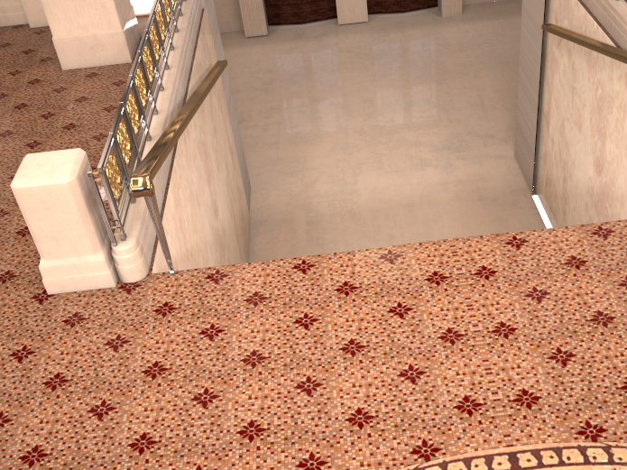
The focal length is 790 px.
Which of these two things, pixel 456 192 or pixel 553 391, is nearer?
pixel 553 391

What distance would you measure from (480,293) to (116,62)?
5.07 meters

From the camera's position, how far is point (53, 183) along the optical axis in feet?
15.8

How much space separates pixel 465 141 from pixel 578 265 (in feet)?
25.0

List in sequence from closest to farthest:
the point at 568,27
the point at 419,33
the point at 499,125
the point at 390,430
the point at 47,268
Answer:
the point at 390,430 → the point at 47,268 → the point at 568,27 → the point at 499,125 → the point at 419,33

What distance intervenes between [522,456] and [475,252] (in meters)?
1.66

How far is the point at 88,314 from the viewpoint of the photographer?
5043mm

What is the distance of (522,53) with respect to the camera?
10636mm

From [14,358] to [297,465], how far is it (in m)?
1.96

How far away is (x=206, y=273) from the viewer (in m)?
5.24

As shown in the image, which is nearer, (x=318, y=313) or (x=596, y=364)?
(x=596, y=364)

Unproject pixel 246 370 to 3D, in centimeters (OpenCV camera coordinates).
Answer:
(-38, 76, 445)

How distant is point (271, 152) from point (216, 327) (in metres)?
8.12

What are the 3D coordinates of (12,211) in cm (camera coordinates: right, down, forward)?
(-226, -17, 618)

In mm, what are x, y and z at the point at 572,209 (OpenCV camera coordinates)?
(3040, -298, 9235)

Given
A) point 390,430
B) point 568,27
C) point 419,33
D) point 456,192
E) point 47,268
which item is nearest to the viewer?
point 390,430

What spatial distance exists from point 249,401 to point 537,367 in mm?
1567

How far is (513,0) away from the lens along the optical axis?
16777 mm

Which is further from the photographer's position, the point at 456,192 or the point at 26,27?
the point at 456,192

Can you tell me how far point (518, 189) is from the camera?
11011 mm

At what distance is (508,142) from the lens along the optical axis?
12.1 m

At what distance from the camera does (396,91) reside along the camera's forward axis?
548 inches

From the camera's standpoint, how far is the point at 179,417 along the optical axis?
4225mm
